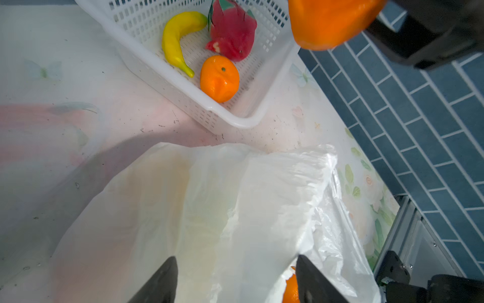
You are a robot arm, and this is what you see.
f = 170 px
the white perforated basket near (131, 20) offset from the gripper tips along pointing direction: 26.4 cm
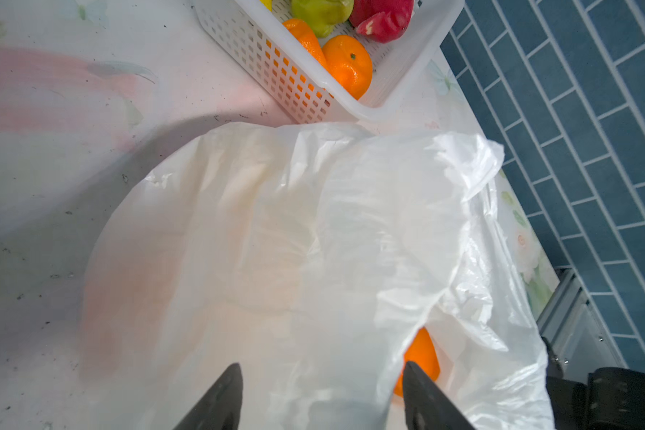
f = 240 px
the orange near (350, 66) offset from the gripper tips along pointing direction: 27.7 cm
